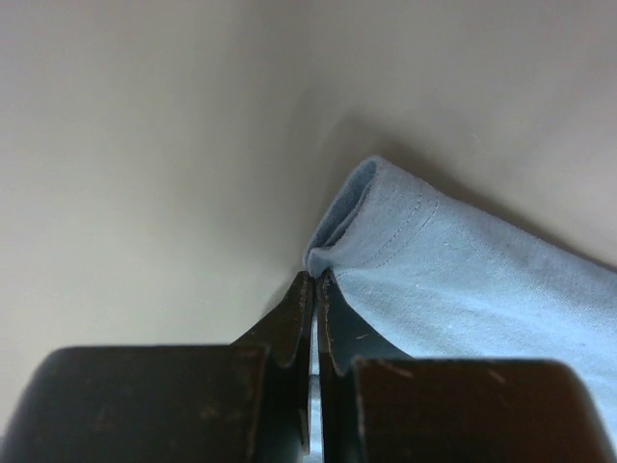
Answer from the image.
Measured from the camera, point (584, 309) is 15.3 centimetres away.
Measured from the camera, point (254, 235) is 14.9 centimetres away.
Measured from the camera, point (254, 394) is 3.4 centimetres away.
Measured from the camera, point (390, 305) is 16.0 centimetres away.
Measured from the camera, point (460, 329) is 16.6 centimetres away.
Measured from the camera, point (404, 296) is 15.8 centimetres away.
